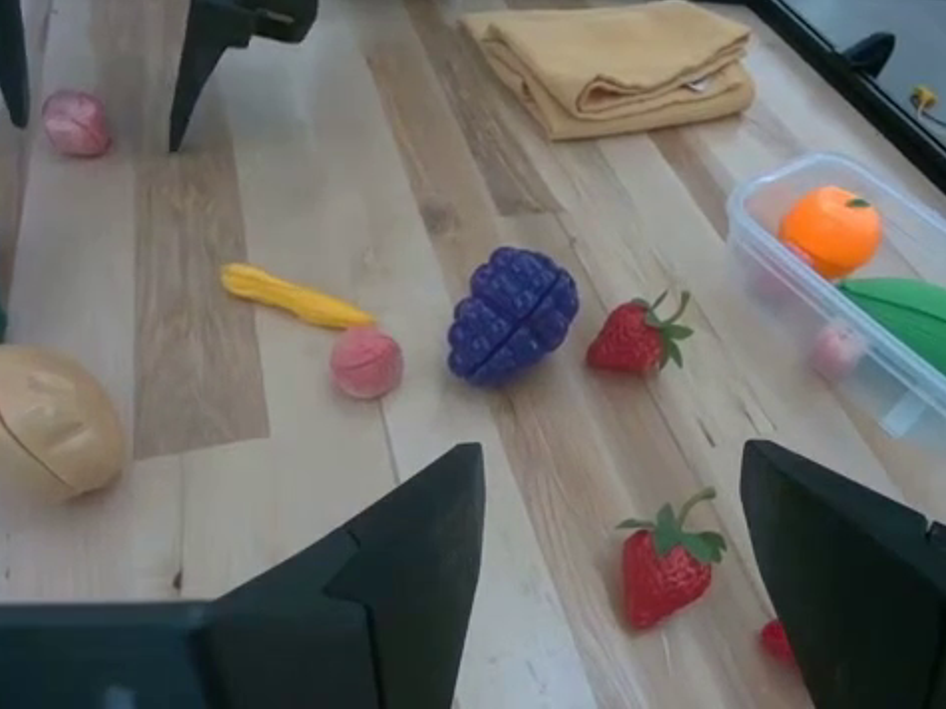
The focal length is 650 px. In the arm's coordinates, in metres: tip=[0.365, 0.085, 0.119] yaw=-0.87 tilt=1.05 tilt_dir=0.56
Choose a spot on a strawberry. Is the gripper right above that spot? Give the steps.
Strawberry: pixel (668, 556)
Spot straight below the gripper: (488, 665)
Error right in the picture: about 0.057 m
Error up in the picture: about 0.033 m
Picture right, in the arm's axes = (cos(yaw), sin(yaw)) = (cos(-0.87), sin(-0.87)) = (0.645, -0.764)
Picture up, in the arm's axes = (-sin(yaw), cos(yaw)) = (0.764, 0.645)
Move = error right * picture right + error up * picture up = 0.057 * (0.645, -0.764) + 0.033 * (0.764, 0.645) = (0.062, -0.022) m
Target = tip + move = (0.365, 0.085) + (0.062, -0.022) = (0.427, 0.063) m
Length of the move = sqrt(0.062^2 + (-0.022)^2) = 0.066 m
Lined up (within 0.02 m)? 0.066 >= 0.02, so no
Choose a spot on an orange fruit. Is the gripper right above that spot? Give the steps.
Orange fruit: pixel (833, 224)
Spot straight below the gripper: (488, 665)
Error right in the picture: about 0.168 m
Error up in the picture: about 0.223 m
Picture right, in the arm's axes = (cos(yaw), sin(yaw)) = (cos(-0.87), sin(-0.87)) = (0.645, -0.764)
Picture up, in the arm's axes = (-sin(yaw), cos(yaw)) = (0.764, 0.645)
Move = error right * picture right + error up * picture up = 0.168 * (0.645, -0.764) + 0.223 * (0.764, 0.645) = (0.279, 0.015) m
Target = tip + move = (0.365, 0.085) + (0.279, 0.015) = (0.644, 0.100) m
Length of the move = sqrt(0.279^2 + 0.015^2) = 0.279 m
Lined up (within 0.02 m)? 0.279 >= 0.02, so no
